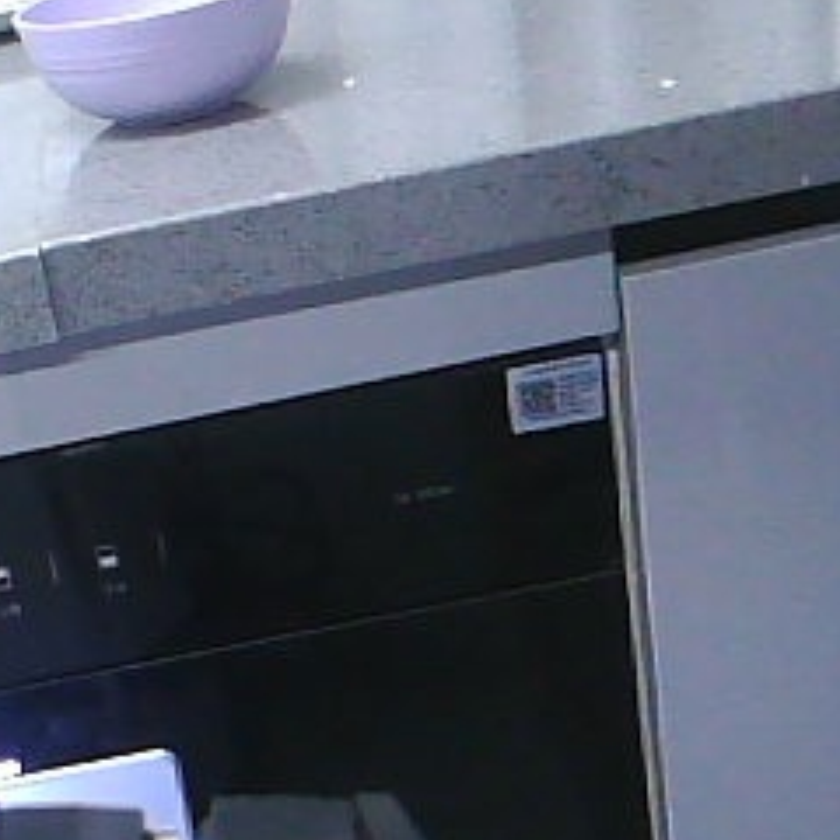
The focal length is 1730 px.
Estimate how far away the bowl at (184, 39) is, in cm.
78.9
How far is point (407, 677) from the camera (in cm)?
77.8
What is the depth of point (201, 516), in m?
0.740
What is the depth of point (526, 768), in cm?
80.3
